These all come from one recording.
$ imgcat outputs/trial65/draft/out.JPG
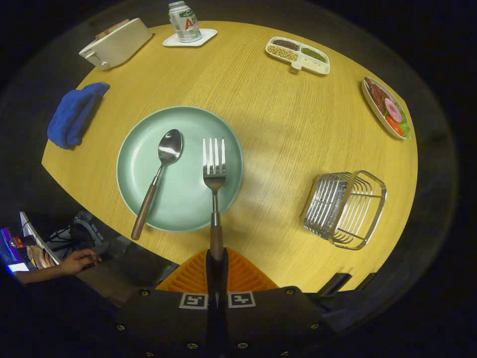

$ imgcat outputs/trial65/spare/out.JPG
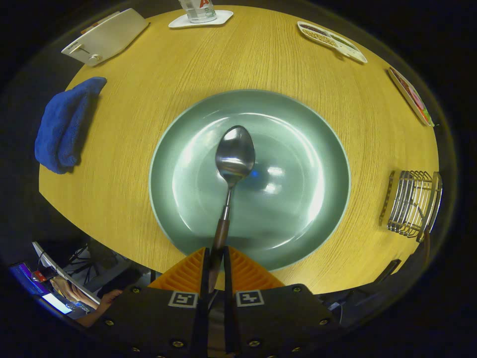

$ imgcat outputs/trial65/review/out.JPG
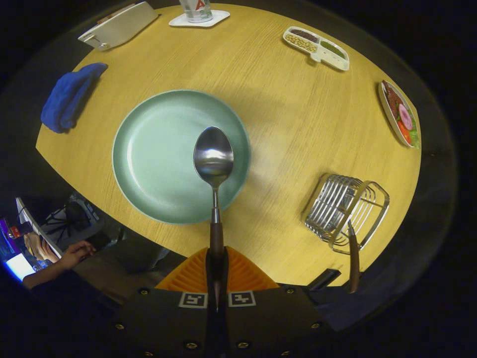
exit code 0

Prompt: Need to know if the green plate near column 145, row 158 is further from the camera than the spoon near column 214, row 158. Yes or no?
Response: yes

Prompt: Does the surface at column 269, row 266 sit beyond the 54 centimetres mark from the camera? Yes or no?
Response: no

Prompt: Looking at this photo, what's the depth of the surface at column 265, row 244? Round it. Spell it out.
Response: twenty-six centimetres

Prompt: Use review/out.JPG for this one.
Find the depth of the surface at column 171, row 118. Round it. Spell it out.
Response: twenty-two centimetres

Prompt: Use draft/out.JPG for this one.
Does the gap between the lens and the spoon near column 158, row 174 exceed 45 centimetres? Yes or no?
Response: no

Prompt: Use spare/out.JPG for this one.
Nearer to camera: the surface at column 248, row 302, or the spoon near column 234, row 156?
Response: the surface at column 248, row 302

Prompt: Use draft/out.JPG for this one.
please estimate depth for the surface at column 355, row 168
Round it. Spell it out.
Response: twenty-six centimetres

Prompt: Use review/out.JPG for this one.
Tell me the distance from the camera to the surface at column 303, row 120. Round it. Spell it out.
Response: twenty-three centimetres

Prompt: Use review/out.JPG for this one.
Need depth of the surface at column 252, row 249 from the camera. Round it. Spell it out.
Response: twenty-six centimetres

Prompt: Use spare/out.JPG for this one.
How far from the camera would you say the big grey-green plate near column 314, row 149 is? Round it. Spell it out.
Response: seventeen centimetres

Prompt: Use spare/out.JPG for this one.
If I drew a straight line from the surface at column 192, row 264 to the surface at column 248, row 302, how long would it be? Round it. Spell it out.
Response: six centimetres

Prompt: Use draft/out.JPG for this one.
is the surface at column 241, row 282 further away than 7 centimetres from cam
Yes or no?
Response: yes

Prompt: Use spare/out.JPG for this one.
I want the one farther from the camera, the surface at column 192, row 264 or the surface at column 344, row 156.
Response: the surface at column 344, row 156

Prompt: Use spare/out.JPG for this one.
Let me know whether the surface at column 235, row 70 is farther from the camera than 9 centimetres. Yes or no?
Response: yes

